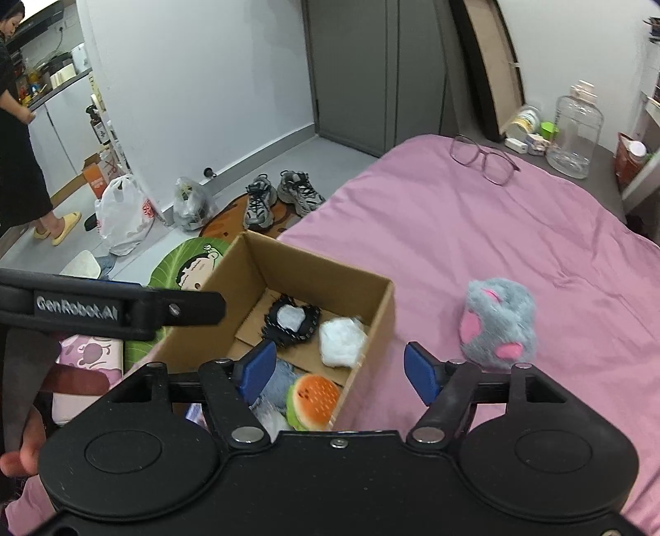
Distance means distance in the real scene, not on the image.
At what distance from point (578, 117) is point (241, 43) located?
4.054ft

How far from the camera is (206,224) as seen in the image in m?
1.144

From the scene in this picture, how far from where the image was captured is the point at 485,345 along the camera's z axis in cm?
25.4

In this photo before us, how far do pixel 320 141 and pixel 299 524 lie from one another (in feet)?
5.477

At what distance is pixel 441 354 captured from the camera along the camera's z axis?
0.294 m

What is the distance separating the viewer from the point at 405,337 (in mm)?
310

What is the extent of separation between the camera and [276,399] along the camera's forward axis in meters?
0.262

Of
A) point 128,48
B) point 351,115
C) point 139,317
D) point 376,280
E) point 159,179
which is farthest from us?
point 351,115

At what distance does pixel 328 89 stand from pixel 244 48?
47.2cm

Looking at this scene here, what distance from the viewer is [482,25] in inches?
21.52

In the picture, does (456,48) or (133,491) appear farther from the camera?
(456,48)

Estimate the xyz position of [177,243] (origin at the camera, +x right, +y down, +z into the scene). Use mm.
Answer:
(-636, -111, 1099)

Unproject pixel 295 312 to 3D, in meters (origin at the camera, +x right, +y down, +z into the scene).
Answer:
(-0.044, 0.041, 0.307)

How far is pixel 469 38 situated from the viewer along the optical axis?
49.2 centimetres

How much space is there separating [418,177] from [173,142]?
1.053m

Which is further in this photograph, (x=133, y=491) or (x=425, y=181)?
(x=425, y=181)

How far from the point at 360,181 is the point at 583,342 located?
401mm

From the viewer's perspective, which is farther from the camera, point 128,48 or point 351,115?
point 351,115

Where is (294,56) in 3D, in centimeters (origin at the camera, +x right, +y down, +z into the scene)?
(-21.2, -102.3, 119.4)

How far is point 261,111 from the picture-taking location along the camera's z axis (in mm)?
1258

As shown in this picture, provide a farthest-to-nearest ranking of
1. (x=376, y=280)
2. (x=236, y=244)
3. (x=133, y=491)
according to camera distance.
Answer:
(x=236, y=244)
(x=376, y=280)
(x=133, y=491)

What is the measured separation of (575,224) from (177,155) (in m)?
1.326

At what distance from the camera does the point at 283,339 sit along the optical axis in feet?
0.960
